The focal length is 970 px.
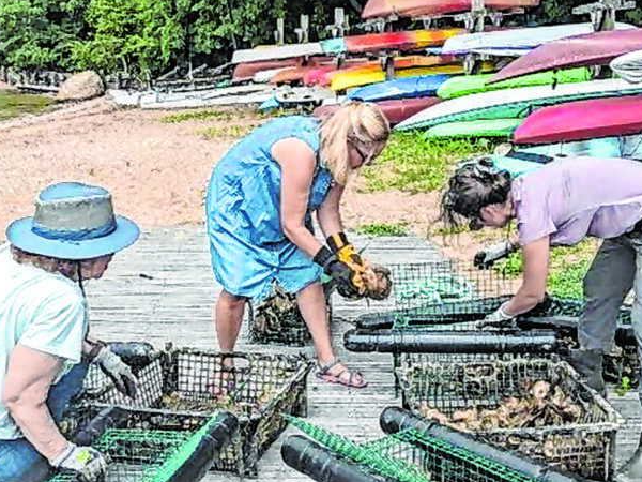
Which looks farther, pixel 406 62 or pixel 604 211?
pixel 406 62

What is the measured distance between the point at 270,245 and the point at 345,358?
0.85m

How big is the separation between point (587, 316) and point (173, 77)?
2651 cm

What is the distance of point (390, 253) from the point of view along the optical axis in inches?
292

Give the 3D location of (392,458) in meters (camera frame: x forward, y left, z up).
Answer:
(3.42, -0.25, -0.76)

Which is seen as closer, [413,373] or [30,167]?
[413,373]

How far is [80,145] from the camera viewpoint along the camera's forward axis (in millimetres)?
18117

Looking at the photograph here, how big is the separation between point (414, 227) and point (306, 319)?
4.28 meters

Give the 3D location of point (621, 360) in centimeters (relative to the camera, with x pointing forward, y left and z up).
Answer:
(459, -142, -56)

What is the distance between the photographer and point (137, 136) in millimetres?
18792

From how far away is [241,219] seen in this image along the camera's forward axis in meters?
4.54

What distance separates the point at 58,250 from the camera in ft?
9.80

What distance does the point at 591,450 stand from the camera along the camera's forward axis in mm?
3537

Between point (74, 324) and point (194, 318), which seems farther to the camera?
point (194, 318)

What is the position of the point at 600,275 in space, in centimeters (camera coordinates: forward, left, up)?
(410, -118, -15)

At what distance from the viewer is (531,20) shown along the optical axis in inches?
776

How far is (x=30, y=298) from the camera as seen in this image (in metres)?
2.96

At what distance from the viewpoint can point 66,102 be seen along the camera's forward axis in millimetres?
33269

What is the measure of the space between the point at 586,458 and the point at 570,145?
7.68 m

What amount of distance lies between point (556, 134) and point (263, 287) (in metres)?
6.56

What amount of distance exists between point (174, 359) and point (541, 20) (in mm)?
16693

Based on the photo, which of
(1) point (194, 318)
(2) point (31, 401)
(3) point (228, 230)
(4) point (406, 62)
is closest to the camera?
(2) point (31, 401)

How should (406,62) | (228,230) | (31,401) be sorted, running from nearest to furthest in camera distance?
(31,401)
(228,230)
(406,62)
